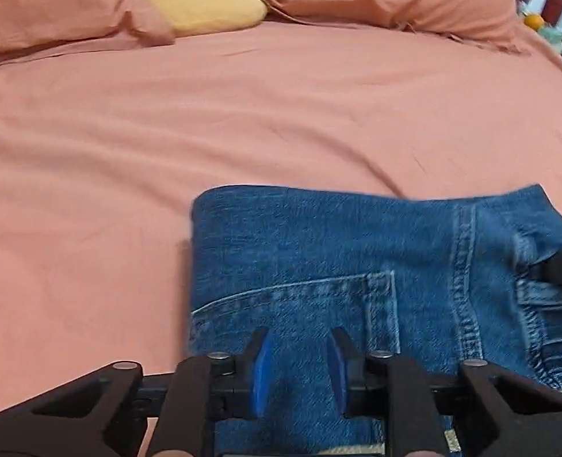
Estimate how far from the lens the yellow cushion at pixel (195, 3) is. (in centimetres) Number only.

62.1

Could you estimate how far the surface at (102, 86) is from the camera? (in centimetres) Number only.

48.3

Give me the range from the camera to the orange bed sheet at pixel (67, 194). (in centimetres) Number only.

36.0

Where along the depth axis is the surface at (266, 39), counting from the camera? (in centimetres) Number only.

62.0

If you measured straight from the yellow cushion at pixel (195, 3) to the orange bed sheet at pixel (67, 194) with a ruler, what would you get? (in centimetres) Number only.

43.3

